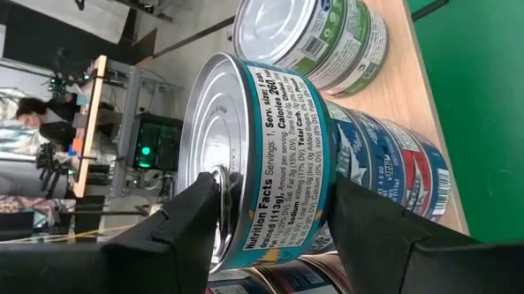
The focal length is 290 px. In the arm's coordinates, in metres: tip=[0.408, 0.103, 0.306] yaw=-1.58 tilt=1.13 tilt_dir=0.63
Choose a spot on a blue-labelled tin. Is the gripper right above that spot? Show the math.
Blue-labelled tin: at (387, 166)
Going straight down, the gripper lands at: (270, 187)
Offset right in the image ~ 0.018 m
Offset up in the image ~ 0.019 m
Image right, in the arm's axes = (cos(yaw), sin(yaw)) = (cos(-1.58), sin(-1.58)) = (-0.009, -1.000)
Image up, in the arm's axes = (-sin(yaw), cos(yaw)) = (1.000, -0.009)
Move = offset right * image right + offset up * image up = 0.018 * (-0.009, -1.000) + 0.019 * (1.000, -0.009) = (0.019, -0.018) m
Target = tip + move = (0.408, 0.103) + (0.019, -0.018) = (0.427, 0.085) m
Length of the move = sqrt(0.019**2 + (-0.018)**2) = 0.026 m
Lined up (within 0.02 m)? 0.026 >= 0.02, so no
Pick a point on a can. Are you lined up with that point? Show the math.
Can: at (257, 130)
Going straight down, the gripper lands at: (270, 187)
Offset right in the image ~ 0.022 m (measured in the arm's xy plane; from this camera angle, the point appears left of the landing spot)
Offset up in the image ~ 0.008 m
Image right, in the arm's axes = (cos(yaw), sin(yaw)) = (cos(-1.58), sin(-1.58)) = (-0.009, -1.000)
Image up, in the arm's axes = (-sin(yaw), cos(yaw)) = (1.000, -0.009)
Move = offset right * image right + offset up * image up = 0.022 * (-0.009, -1.000) + 0.008 * (1.000, -0.009) = (0.008, -0.022) m
Target = tip + move = (0.408, 0.103) + (0.008, -0.022) = (0.416, 0.081) m
Length of the move = sqrt(0.008**2 + (-0.022)**2) = 0.023 m
Lined up (within 0.02 m)? 0.023 >= 0.02, so no
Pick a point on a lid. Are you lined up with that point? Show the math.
Lid: at (275, 8)
Going straight down, the gripper lands at: (270, 187)
Offset right in the image ~ -0.019 m
Offset up in the image ~ 0.143 m
Image right, in the arm's axes = (cos(yaw), sin(yaw)) = (cos(-1.58), sin(-1.58)) = (-0.009, -1.000)
Image up, in the arm's axes = (-sin(yaw), cos(yaw)) = (1.000, -0.009)
Move = offset right * image right + offset up * image up = -0.019 * (-0.009, -1.000) + 0.143 * (1.000, -0.009) = (0.143, 0.018) m
Target = tip + move = (0.408, 0.103) + (0.143, 0.018) = (0.551, 0.121) m
Length of the move = sqrt(0.143**2 + 0.018**2) = 0.144 m
Lined up (within 0.02 m)? 0.144 >= 0.02, so no
